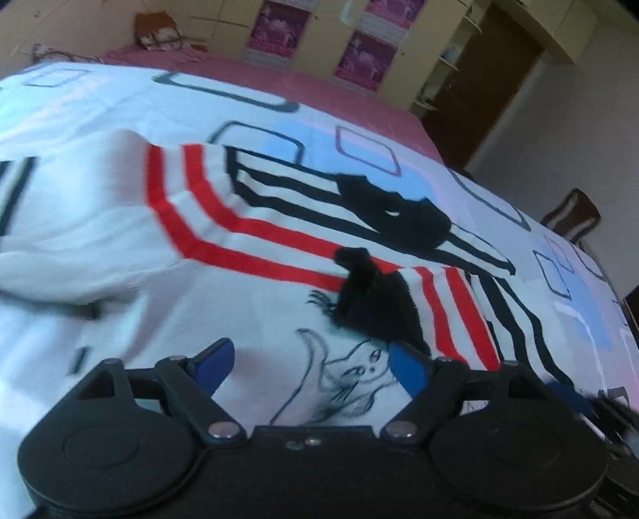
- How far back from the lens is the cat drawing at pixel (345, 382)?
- ~16.9cm
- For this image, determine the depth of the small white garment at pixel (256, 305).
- ~17.9cm
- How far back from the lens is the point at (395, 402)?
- ~17.0cm
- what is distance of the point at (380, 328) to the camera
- ~18.8cm
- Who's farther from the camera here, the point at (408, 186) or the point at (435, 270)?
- the point at (408, 186)
